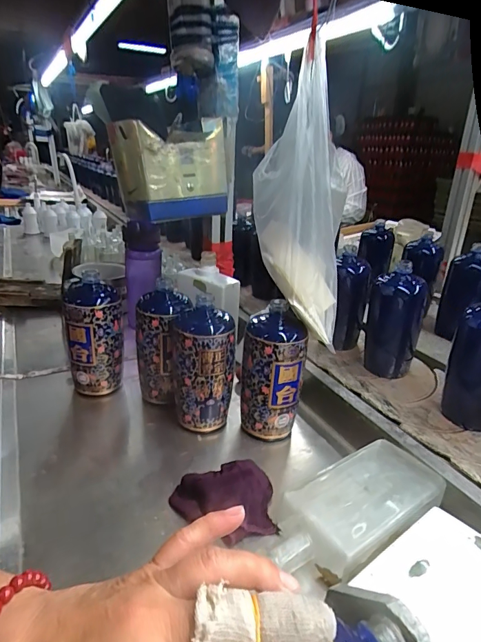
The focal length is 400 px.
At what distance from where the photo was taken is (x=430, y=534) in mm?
374

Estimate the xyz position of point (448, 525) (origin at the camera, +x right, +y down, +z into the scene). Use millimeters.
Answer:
(201, 198, 384)

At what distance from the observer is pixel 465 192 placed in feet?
3.290

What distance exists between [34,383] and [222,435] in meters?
0.342

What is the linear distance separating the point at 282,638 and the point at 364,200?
7.162 feet

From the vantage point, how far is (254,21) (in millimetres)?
607

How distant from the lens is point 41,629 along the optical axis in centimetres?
18.6

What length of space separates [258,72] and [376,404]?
178.3cm

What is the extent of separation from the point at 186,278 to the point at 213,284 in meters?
0.057

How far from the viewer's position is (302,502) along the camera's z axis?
0.389 meters

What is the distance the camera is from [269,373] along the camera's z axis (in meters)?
0.500

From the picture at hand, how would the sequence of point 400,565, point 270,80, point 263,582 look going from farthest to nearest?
point 270,80 → point 400,565 → point 263,582

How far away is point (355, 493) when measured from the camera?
40.7 centimetres

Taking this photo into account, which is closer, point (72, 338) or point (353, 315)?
point (72, 338)

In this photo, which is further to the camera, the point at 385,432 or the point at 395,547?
the point at 385,432

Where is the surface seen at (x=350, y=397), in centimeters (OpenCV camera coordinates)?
(16.3, 11.4, 58.9)

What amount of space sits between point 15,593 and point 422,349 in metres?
0.698

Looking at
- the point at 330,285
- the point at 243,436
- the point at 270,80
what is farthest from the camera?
the point at 270,80

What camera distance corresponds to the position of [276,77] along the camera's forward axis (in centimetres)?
196.9

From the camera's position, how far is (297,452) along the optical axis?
533 mm

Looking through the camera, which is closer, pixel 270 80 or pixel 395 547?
pixel 395 547

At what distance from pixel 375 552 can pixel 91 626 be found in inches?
10.37

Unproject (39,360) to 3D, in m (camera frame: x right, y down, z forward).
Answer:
(-0.396, 0.079, 0.780)
